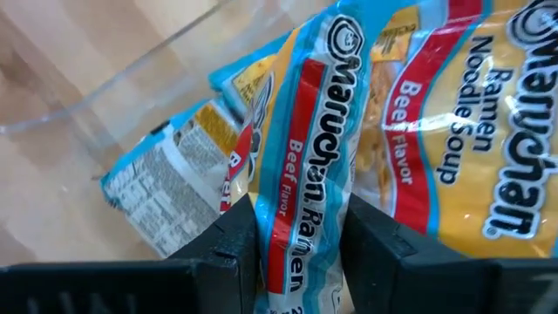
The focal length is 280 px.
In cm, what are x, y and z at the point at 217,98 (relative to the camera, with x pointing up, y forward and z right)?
(3.9, 18.6, -3.9)

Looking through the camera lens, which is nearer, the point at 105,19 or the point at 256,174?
the point at 256,174

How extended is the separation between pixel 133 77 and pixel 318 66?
185 millimetres

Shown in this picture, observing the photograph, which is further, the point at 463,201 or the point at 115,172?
the point at 115,172

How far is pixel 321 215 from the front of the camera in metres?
0.076

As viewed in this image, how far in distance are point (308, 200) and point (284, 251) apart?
15 millimetres

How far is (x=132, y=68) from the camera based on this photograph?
21.1 centimetres

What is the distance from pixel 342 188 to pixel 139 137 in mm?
182

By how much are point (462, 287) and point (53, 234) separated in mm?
253

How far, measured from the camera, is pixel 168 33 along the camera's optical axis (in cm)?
21.4

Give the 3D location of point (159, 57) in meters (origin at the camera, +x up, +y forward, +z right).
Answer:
(0.075, 0.213, -0.089)

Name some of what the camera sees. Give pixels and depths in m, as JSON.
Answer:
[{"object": "blue-and-red beef-flavour packet", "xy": [314, 131], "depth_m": 0.075}]

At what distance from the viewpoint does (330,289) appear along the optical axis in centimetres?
8.3

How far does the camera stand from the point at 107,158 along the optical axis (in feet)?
0.687

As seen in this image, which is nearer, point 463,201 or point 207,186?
point 463,201

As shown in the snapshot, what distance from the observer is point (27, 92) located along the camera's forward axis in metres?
0.204

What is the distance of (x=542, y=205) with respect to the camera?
9.5 centimetres

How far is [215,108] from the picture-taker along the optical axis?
18.2cm
